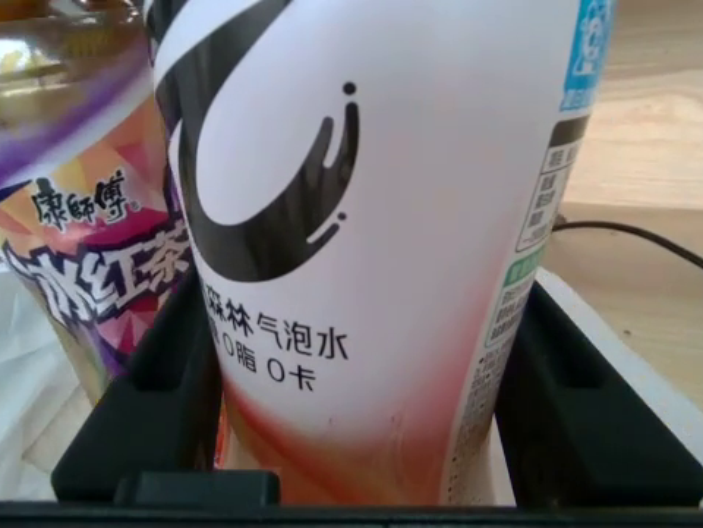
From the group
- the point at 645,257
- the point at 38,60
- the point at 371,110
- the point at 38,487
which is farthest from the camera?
the point at 645,257

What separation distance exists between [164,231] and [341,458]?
78mm

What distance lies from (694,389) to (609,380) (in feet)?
0.643

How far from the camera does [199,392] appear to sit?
0.257ft

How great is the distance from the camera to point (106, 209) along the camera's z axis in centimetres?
11.1

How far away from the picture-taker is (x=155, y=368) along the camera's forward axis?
0.083m

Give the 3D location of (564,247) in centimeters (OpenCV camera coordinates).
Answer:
(15.5, -1.2, 36.0)

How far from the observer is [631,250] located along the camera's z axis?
13.74 inches

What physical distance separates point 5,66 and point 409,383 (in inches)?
4.17

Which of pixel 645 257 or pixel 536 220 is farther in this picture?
pixel 645 257

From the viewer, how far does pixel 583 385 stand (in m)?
0.085

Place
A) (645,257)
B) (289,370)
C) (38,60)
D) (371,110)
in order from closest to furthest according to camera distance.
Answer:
(371,110) → (289,370) → (38,60) → (645,257)

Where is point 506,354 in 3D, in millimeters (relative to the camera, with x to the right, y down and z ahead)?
(26, 15, 82)

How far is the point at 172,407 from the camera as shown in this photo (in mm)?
73

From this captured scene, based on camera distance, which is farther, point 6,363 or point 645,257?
point 645,257

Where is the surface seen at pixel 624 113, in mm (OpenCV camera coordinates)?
(202, -111, 366)

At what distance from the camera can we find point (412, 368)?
70mm

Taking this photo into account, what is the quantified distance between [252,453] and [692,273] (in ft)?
1.088

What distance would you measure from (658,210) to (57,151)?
0.422m

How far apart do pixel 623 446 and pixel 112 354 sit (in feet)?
0.406

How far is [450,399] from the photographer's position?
76mm

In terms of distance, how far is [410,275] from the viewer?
6.1cm
